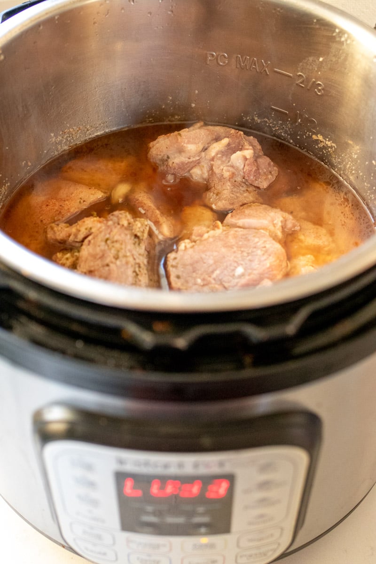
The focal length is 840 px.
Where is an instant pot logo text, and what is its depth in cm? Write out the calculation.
Location: (169, 465)
Opposite edges: (116, 463), (225, 466)
Size in the image = sqrt((225 - 116)^2 + (466 - 463)^2) = 109 px
Real size ≈ 4.8 cm
Distance from the camera = focal length * real size / size in the image = 840 * 4.8 / 109 = 37.0 cm
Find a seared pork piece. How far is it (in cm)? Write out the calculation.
Location: (216, 163)
Opposite edges: (153, 141), (271, 181)
Size in the image = sqrt((271 - 153)^2 + (181 - 141)^2) = 125 px
Real size ≈ 8.9 cm
Distance from the camera = focal length * real size / size in the image = 840 * 8.9 / 125 = 59.8 cm
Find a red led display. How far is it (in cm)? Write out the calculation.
Location: (178, 488)
Opposite edges: (123, 488), (228, 488)
Size in the image = 228 - 123 = 105 px
Real size ≈ 4.8 cm
Distance from the camera = focal length * real size / size in the image = 840 * 4.8 / 105 = 38.4 cm
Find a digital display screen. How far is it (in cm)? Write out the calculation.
Location: (175, 504)
Opposite edges: (118, 500), (231, 505)
Size in the image = sqrt((231 - 118)^2 + (505 - 500)^2) = 113 px
Real size ≈ 5.3 cm
Distance from the camera = focal length * real size / size in the image = 840 * 5.3 / 113 = 39.4 cm
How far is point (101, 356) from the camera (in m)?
0.354
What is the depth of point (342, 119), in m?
0.590
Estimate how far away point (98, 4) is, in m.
0.570
